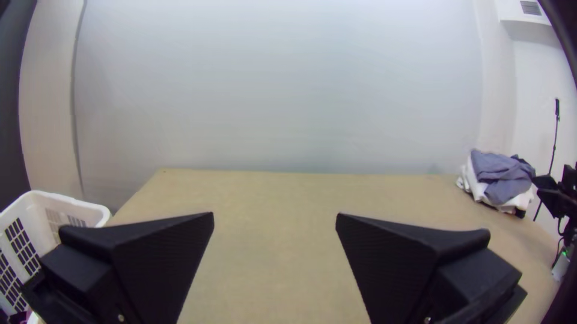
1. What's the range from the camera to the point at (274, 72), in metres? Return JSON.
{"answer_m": 0.525}
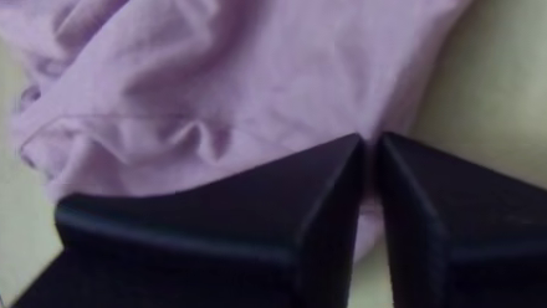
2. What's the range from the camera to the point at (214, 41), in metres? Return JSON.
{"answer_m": 0.141}
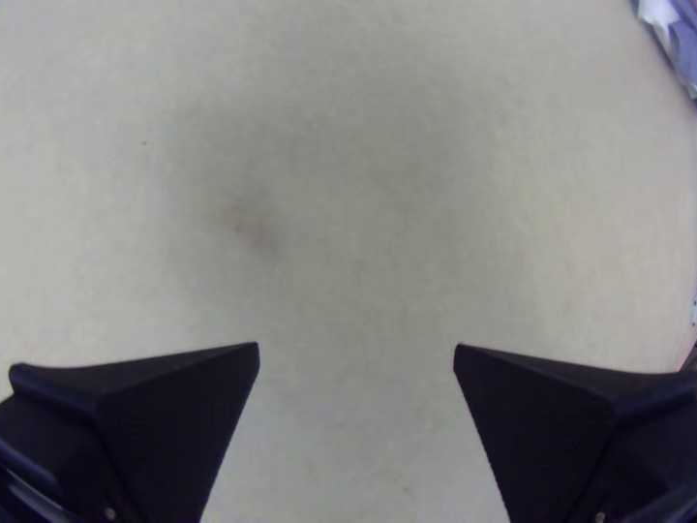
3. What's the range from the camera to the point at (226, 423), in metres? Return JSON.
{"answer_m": 0.083}
